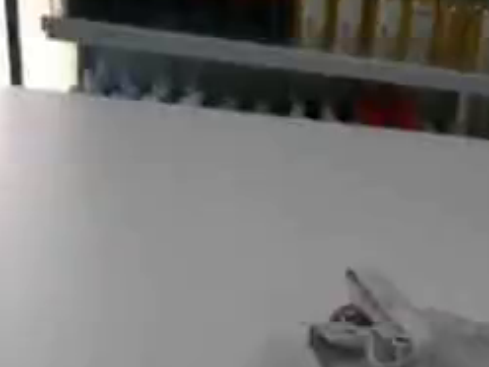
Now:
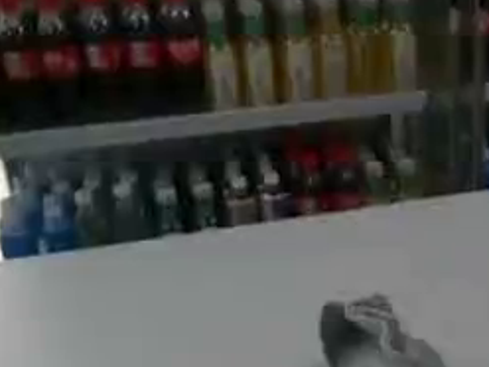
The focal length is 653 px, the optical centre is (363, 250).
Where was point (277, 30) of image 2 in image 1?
out of view
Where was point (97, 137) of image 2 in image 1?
[178, 45]
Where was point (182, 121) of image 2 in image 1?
[262, 50]
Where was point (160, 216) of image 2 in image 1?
hidden
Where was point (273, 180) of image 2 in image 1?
hidden
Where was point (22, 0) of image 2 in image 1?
out of view
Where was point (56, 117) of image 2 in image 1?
[143, 17]
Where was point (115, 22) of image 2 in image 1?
out of view
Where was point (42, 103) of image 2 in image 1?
[133, 0]
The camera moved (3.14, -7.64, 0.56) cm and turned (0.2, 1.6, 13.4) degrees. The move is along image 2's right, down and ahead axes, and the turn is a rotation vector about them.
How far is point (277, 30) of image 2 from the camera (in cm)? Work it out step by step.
Same point in image 1: out of view, so can't triangulate
Depth by eye ≈ 126.8 cm
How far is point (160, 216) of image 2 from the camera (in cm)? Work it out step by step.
Same point in image 1: hidden, so can't triangulate
Depth by eye ≈ 130.8 cm
